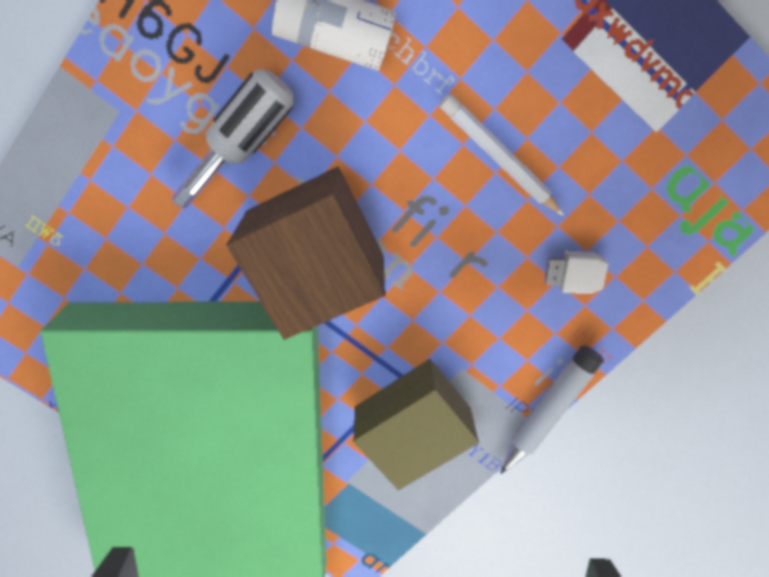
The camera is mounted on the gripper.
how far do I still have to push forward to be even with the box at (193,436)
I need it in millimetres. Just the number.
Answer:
203
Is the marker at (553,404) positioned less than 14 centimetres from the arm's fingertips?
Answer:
nope
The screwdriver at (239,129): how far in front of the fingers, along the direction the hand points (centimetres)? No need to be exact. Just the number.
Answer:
22
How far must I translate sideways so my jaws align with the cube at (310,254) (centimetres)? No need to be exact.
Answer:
left 3
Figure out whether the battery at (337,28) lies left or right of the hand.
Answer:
left
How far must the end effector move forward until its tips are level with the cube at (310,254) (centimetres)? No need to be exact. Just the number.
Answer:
19
